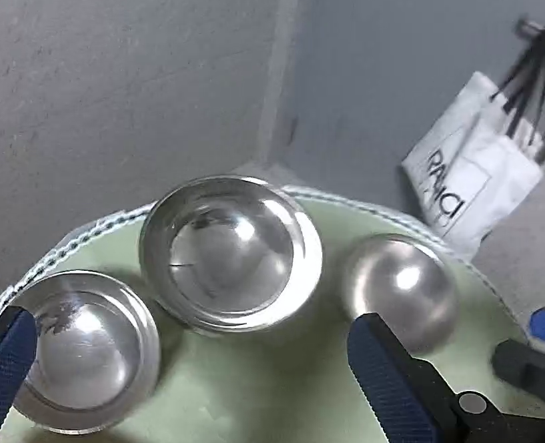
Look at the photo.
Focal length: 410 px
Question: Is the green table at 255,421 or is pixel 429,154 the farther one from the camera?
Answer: pixel 429,154

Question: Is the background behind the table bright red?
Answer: No, the background is grey.

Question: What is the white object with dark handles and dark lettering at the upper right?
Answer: A white bag

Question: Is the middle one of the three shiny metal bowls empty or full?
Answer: The middle metal bowl is empty.

